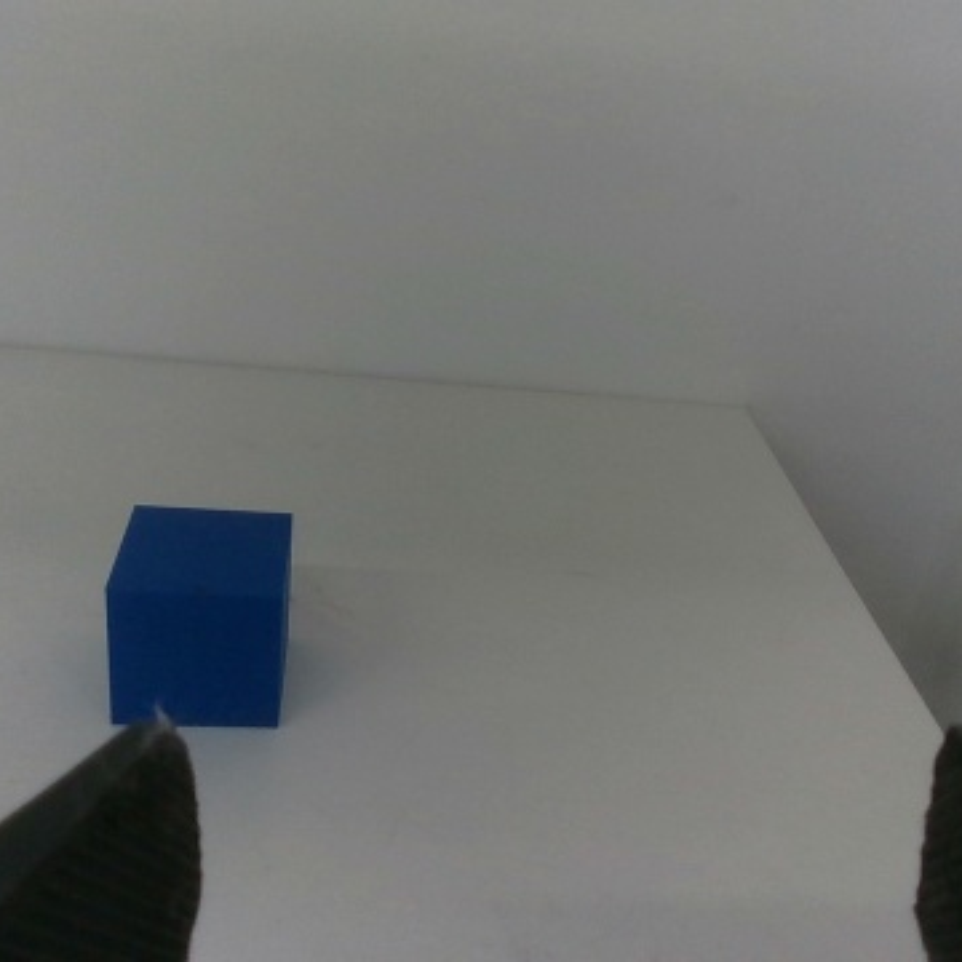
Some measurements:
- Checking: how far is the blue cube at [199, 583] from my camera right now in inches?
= 14.3
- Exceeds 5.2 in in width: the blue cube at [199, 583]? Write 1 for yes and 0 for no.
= 0
